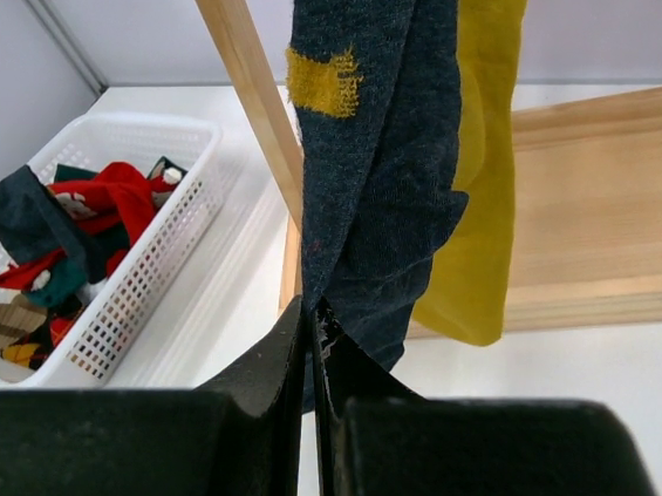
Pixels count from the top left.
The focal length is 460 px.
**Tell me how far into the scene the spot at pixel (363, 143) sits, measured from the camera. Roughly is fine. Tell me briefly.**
The depth is 0.11 meters.

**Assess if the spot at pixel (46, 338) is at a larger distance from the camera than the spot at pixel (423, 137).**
Yes

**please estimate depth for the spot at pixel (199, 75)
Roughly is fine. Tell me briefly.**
0.82 meters.

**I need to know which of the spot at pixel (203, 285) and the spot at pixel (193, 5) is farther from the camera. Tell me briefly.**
That's the spot at pixel (193, 5).

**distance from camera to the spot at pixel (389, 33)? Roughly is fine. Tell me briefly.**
Approximately 0.10 meters.

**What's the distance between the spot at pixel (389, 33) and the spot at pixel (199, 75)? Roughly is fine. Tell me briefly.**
Around 0.80 meters.

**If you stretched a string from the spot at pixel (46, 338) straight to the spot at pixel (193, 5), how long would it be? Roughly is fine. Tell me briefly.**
Around 0.53 meters.

